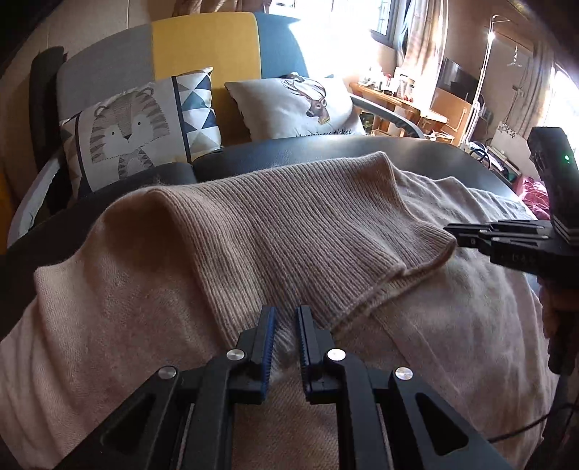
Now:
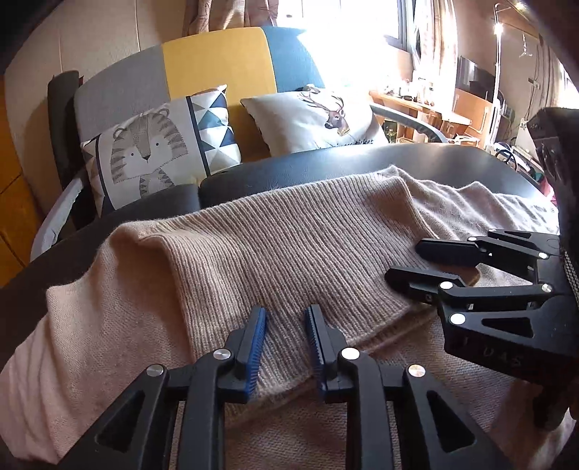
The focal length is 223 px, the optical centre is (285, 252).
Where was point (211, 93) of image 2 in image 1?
[197, 74]
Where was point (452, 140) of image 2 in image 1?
[428, 136]
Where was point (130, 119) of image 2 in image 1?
[113, 97]
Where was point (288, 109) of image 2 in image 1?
[272, 95]
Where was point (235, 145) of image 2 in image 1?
[216, 128]
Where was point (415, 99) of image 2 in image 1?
[395, 95]
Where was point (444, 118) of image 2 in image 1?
[422, 115]
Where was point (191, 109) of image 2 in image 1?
[176, 89]
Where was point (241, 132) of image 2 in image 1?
[222, 116]
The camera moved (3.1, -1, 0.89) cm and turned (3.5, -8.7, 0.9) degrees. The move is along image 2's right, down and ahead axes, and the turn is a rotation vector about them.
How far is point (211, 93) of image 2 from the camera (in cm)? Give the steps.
In image 1: (197, 74)
Lens distortion: too large to triangulate
Estimated depth: about 52.2 cm
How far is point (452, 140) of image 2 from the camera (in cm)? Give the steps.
In image 1: (428, 136)
Lens distortion: too large to triangulate
Estimated depth: about 87.0 cm
